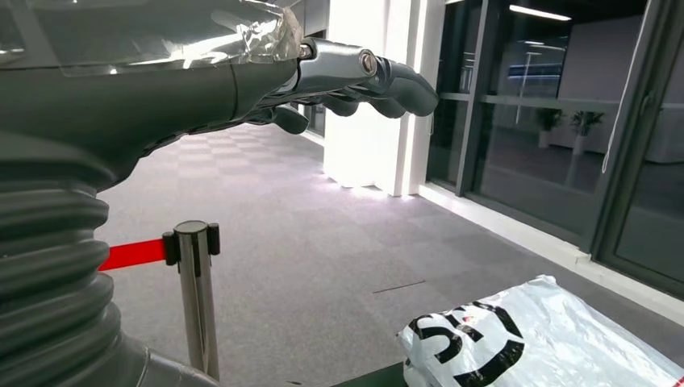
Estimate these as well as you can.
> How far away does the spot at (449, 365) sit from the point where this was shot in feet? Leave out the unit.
1.5
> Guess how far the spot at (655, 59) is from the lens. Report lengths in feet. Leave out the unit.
6.5
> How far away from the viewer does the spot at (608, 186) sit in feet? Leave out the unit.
7.4
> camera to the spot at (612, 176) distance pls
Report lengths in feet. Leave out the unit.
7.3
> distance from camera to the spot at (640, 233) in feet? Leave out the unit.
7.4
